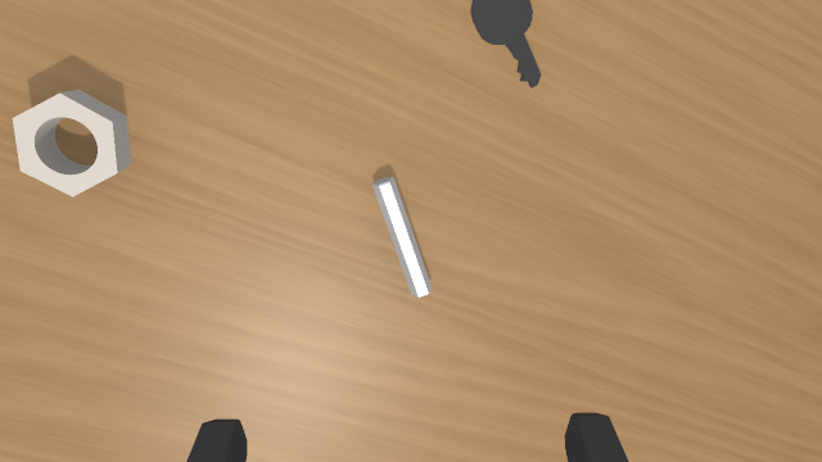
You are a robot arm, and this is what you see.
TCP to the nut along tool axis: 123 mm
the key left/right from fingers: right 43 mm
camera range to the key: 227 mm
the point at <749, 148> lateral displacement from the fingertips: right 162 mm
the driver bit depth along approach from fingertips: 127 mm
fingertips to the point at <93, 453>: 220 mm
